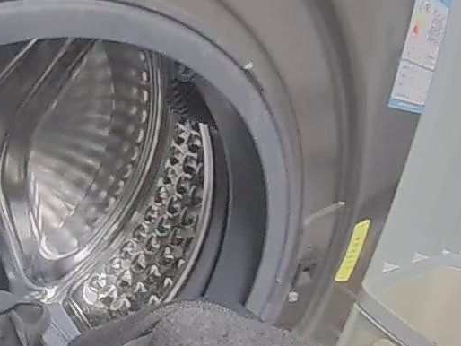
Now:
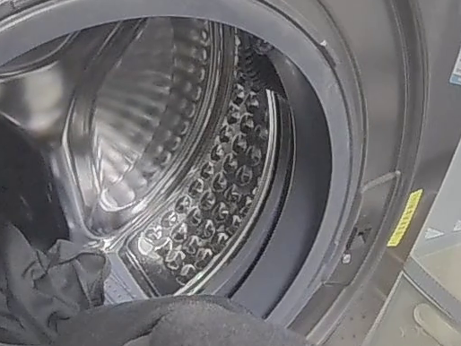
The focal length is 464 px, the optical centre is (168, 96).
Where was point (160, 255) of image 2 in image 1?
[104, 303]
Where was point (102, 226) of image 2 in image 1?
[43, 275]
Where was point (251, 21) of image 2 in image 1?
[169, 43]
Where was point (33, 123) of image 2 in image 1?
out of view
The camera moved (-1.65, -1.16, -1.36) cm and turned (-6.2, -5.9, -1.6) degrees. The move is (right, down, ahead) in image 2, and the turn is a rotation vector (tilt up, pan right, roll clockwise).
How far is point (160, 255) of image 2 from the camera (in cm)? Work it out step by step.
Same point in image 1: (104, 303)
Lens distortion: too large to triangulate
Depth ≈ 55.4 cm
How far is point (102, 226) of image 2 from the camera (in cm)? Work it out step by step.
Same point in image 1: (43, 275)
Lens distortion: too large to triangulate
Depth ≈ 59.4 cm
